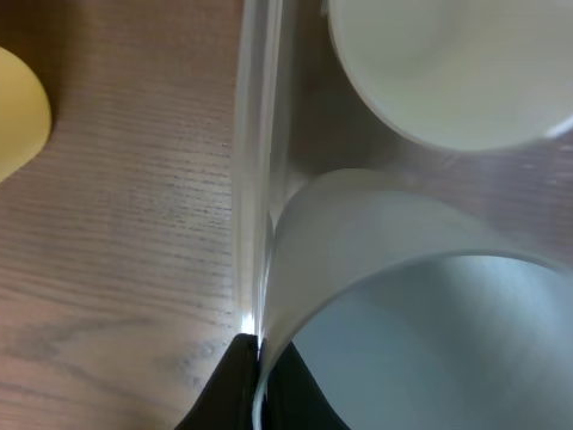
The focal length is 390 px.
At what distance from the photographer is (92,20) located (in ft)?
0.54

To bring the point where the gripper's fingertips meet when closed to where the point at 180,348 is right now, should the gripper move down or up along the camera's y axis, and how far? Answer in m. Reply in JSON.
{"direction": "down", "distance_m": 0.049}

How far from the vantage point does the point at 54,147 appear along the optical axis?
18.6 cm

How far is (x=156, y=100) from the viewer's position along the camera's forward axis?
0.587 ft

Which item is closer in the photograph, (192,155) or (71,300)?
(192,155)

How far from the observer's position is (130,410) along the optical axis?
25.5 centimetres

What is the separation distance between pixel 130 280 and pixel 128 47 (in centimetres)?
12.4

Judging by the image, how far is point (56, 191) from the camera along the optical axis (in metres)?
0.20

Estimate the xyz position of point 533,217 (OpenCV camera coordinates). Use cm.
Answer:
(12.4, 0.1, 20.6)

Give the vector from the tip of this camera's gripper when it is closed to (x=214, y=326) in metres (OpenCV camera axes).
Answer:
(-0.034, 0.033, 0.135)

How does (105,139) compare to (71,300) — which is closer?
(105,139)

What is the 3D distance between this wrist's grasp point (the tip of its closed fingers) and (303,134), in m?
0.12

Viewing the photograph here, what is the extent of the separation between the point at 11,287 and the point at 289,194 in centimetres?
17.5

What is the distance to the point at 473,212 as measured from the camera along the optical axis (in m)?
0.20

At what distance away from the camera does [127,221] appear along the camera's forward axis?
20.2cm

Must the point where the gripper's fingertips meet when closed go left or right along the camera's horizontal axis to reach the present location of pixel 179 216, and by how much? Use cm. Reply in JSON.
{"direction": "left", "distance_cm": 4.8}

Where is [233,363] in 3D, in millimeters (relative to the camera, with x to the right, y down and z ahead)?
(-11, 29, 75)

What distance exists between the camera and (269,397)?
0.211 ft

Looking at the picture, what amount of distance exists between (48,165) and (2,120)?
56 millimetres

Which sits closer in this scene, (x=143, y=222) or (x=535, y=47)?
(x=535, y=47)

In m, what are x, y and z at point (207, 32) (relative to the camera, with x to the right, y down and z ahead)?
(-0.035, -0.081, 0.169)

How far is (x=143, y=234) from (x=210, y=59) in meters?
0.10

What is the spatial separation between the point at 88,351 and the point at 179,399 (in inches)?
2.64

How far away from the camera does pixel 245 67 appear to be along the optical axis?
175 millimetres

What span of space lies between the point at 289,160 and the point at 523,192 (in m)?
0.12
